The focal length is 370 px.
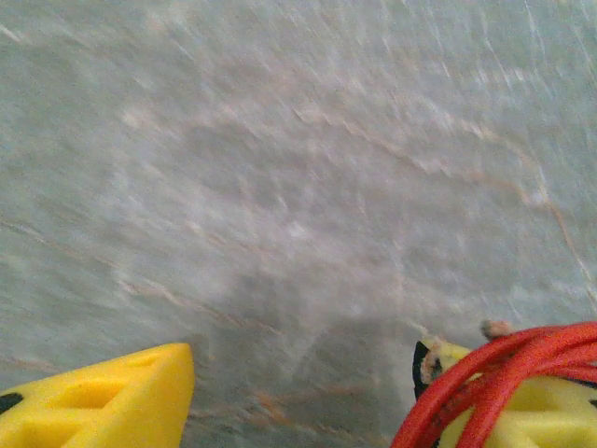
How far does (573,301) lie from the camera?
13.0 centimetres

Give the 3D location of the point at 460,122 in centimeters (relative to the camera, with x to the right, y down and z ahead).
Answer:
(6.5, -4.0, 14.2)

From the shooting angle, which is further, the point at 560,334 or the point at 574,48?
the point at 574,48

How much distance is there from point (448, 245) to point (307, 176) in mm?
56

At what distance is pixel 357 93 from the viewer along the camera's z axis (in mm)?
140

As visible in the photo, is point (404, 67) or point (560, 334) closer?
point (560, 334)

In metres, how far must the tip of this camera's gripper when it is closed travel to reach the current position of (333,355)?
0.027

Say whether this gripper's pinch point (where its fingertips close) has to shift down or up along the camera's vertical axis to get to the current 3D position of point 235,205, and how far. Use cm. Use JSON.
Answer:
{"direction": "up", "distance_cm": 4.1}

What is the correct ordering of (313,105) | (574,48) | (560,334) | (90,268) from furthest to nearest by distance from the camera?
1. (574,48)
2. (313,105)
3. (90,268)
4. (560,334)

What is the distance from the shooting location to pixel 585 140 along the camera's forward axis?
147 mm

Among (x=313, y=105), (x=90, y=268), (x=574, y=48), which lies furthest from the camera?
(x=574, y=48)

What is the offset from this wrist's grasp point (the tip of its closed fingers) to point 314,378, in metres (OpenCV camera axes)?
(0.005, 0.013, 0.021)

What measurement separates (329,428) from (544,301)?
0.286 ft

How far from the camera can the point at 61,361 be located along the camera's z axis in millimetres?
108

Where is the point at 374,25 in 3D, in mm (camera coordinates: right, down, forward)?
(33, -81, 148)

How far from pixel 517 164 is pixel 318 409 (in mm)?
116

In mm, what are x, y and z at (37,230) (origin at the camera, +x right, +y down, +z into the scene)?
(-81, 2, 116)

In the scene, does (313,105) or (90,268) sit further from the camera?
(313,105)

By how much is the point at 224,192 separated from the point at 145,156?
0.030 meters

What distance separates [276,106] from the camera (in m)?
0.135

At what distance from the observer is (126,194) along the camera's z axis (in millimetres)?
121

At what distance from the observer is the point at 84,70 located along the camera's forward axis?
130mm

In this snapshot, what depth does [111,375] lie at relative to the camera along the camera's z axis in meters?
0.073

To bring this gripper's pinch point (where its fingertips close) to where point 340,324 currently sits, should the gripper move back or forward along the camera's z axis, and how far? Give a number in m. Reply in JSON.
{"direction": "forward", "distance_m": 0.026}

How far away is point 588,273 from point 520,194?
0.122 ft

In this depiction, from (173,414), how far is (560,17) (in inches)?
8.37

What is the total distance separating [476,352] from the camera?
0.235 feet
